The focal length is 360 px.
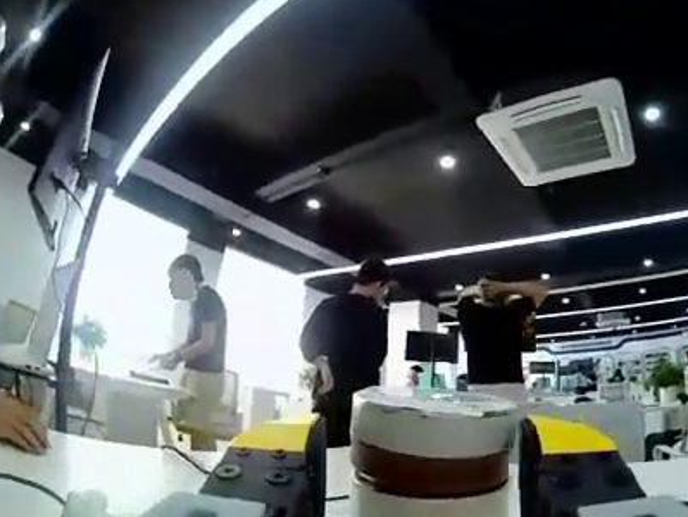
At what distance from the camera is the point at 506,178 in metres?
3.22

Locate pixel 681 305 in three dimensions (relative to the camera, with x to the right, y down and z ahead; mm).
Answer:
(6182, 930, 4551)

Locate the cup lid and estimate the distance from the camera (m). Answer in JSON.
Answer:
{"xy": [433, 433], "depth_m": 0.097}

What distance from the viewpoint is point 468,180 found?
3383 mm

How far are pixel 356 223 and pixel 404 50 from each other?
2.64 metres

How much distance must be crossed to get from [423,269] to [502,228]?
1.72m

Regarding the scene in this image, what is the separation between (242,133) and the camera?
320.7 cm

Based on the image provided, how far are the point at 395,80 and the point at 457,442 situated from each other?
8.824 ft

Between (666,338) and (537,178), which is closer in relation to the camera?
(537,178)

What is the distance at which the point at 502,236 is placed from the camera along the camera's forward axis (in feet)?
14.17

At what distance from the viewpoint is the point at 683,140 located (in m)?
1.99

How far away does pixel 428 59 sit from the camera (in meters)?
2.16

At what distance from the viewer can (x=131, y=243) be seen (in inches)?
165.29

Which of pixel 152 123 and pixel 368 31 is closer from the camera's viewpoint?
pixel 368 31

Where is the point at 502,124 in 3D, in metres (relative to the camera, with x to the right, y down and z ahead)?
(1.041, -0.918, 2.176)

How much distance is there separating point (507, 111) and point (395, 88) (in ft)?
2.81

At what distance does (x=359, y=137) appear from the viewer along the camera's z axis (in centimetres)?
306.6

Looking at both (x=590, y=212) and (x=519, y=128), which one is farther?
(x=590, y=212)
